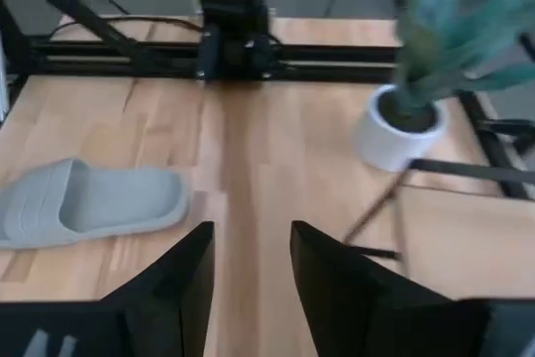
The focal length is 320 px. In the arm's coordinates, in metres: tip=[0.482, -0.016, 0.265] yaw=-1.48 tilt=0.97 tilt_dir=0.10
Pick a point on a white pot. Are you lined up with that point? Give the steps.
White pot: pixel (401, 134)
Where the gripper would land if it went straight down: (240, 349)
Offset right in the picture ≈ 0.201 m
Offset up in the picture ≈ 0.224 m
Picture right, in the arm's axes = (cos(yaw), sin(yaw)) = (cos(-1.48), sin(-1.48)) = (0.091, -0.996)
Picture up, in the arm's axes = (-sin(yaw), cos(yaw)) = (0.996, 0.091)
Move = offset right × picture right + offset up × picture up = 0.201 × (0.091, -0.996) + 0.224 × (0.996, 0.091) = (0.241, -0.180) m
Goal = tip + move = (0.482, -0.016) + (0.241, -0.180) = (0.723, -0.196) m
Distance to move = √(0.241² + (-0.180)²) = 0.301 m
Lined up (within 0.02 m)? 0.301 ≥ 0.02, so no
